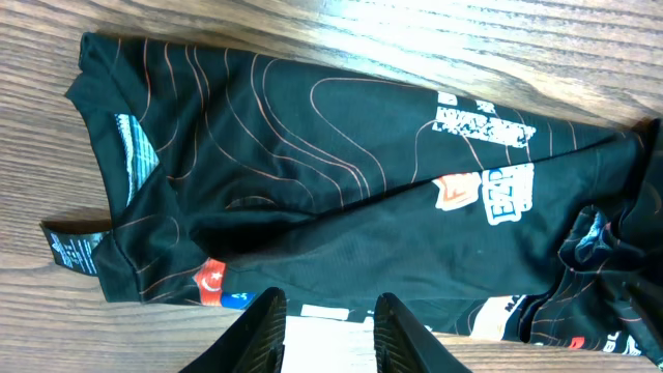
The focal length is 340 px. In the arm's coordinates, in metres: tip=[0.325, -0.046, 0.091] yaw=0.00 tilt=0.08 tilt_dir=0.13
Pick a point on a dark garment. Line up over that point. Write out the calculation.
Dark garment: pixel (327, 182)
Spot straight below the gripper: (318, 179)
Error right in the picture ≈ 0.005 m
Error up in the picture ≈ -0.003 m
Picture right, in the arm's axes = (cos(yaw), sin(yaw)) = (cos(0.00), sin(0.00)) = (1.000, 0.000)
Picture up, in the arm's axes = (-sin(yaw), cos(yaw)) = (0.000, 1.000)
Move = error right * picture right + error up * picture up = 0.005 * (1.000, 0.000) + (-0.003) * (0.000, 1.000) = (0.005, -0.003) m
Goal = tip + move = (0.325, -0.046) + (0.005, -0.003) = (0.330, -0.049) m
Length of the move = sqrt(0.005^2 + (-0.003)^2) = 0.006 m
Lined up before moving (within 0.02 m)? 0.006 < 0.02, so yes
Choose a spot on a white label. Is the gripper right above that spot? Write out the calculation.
White label: pixel (500, 306)
Spot straight below the gripper: (318, 179)
Error right in the picture ≈ 0.131 m
Error up in the picture ≈ -0.109 m
Picture right, in the arm's axes = (cos(yaw), sin(yaw)) = (cos(0.00), sin(0.00)) = (1.000, 0.000)
Picture up, in the arm's axes = (-sin(yaw), cos(yaw)) = (0.000, 1.000)
Move = error right * picture right + error up * picture up = 0.131 * (1.000, 0.000) + (-0.109) * (0.000, 1.000) = (0.131, -0.109) m
Goal = tip + move = (0.325, -0.046) + (0.131, -0.109) = (0.456, -0.155) m
Length of the move = sqrt(0.131^2 + (-0.109)^2) = 0.170 m
Lined up (within 0.02 m)? 0.170 >= 0.02, so no
